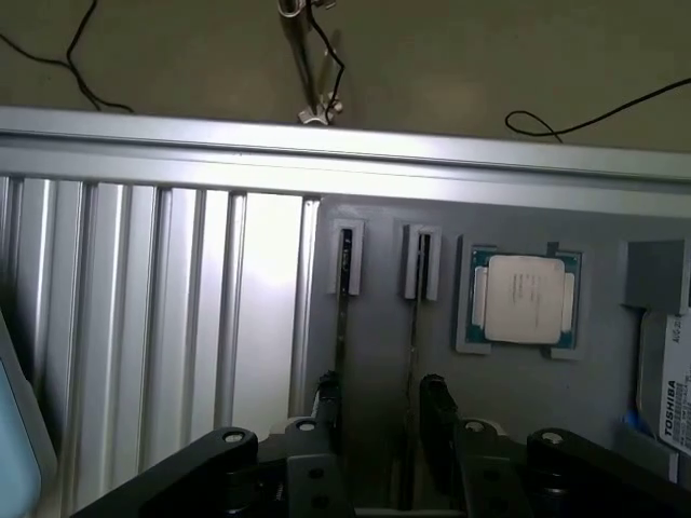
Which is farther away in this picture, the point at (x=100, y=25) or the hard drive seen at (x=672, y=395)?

the point at (x=100, y=25)

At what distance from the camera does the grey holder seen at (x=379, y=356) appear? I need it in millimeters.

approximately 217 millimeters

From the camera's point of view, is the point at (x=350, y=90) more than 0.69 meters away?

yes

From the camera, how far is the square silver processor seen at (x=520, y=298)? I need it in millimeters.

approximately 204 millimeters

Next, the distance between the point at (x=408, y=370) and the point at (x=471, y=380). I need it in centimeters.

approximately 3.3 centimeters

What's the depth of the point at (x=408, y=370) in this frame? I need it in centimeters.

approximately 21.6 centimeters

